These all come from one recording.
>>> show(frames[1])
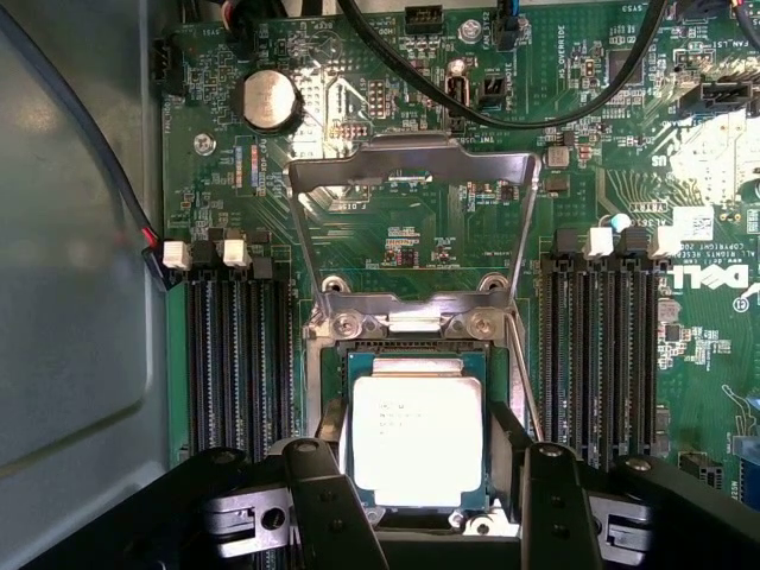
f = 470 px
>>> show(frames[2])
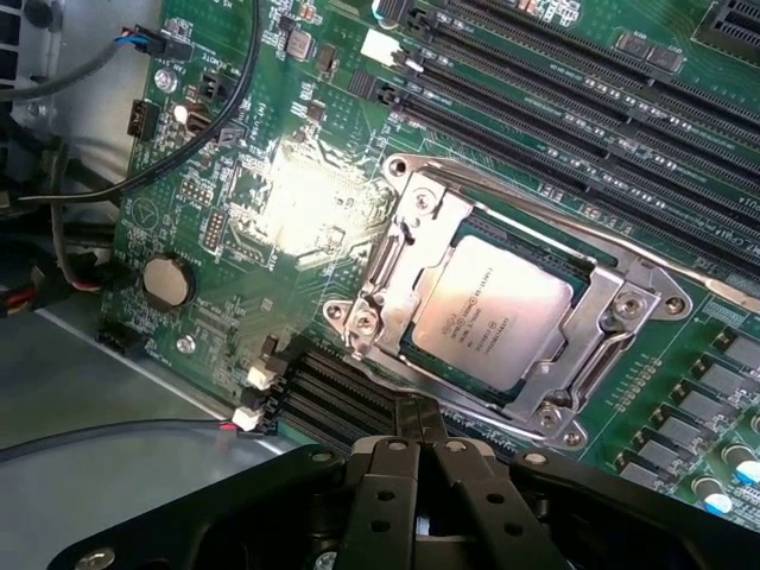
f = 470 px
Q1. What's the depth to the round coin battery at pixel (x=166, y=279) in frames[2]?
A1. approx. 182 millimetres

